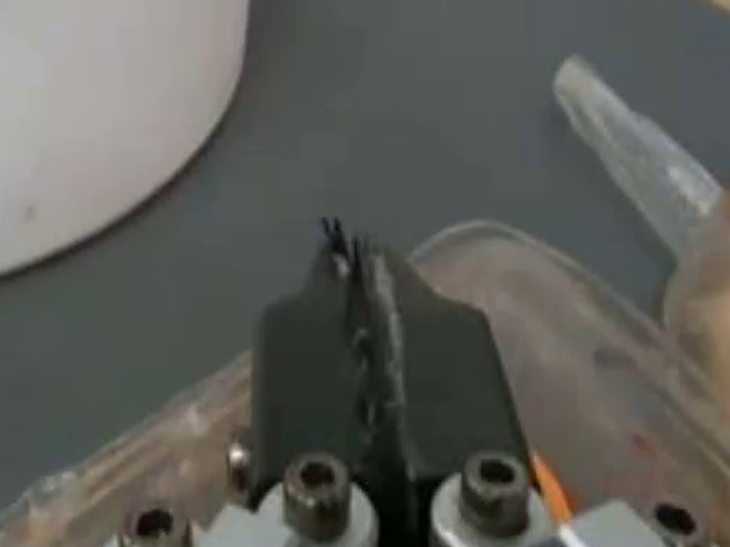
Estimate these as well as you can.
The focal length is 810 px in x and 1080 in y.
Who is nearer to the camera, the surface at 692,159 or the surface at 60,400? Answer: surface at 60,400
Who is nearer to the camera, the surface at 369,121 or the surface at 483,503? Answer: surface at 483,503
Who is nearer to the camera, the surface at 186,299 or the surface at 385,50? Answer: surface at 186,299
